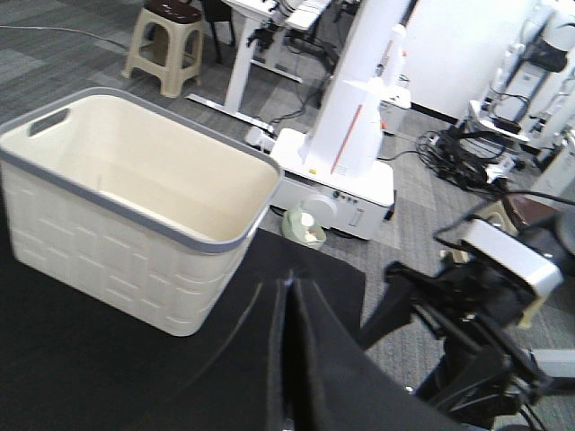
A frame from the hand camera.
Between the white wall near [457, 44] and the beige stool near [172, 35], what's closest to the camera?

That's the beige stool.

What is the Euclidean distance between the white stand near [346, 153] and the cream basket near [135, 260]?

They're about 1.52 metres apart.

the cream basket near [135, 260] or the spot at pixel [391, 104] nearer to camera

The cream basket near [135, 260], by the look of it.

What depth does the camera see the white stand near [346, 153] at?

Depth: 2.01 metres.

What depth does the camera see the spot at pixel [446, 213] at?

I'd say 2.74 metres.

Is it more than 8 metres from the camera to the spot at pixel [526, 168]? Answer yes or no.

No

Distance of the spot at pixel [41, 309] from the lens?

It's 0.62 metres away.

